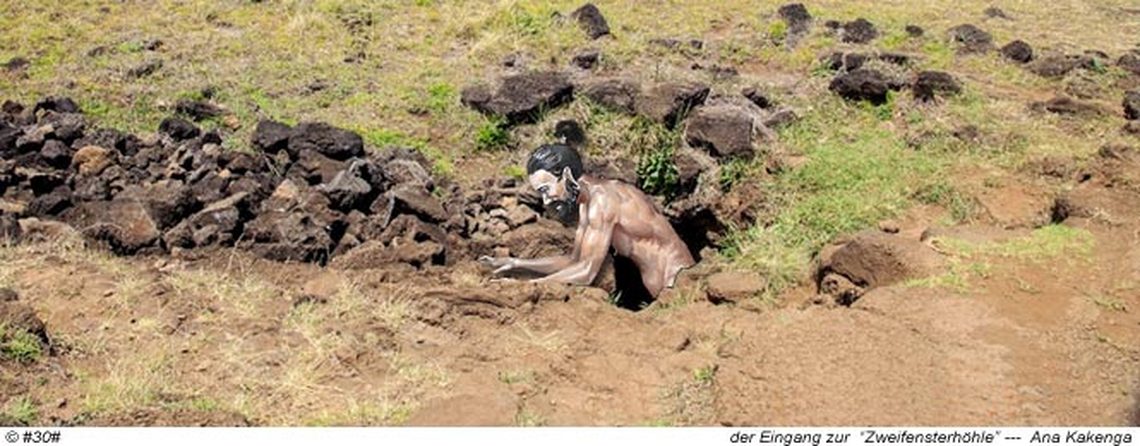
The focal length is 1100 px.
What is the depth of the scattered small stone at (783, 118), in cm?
950.0
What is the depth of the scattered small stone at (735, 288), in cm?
682.4
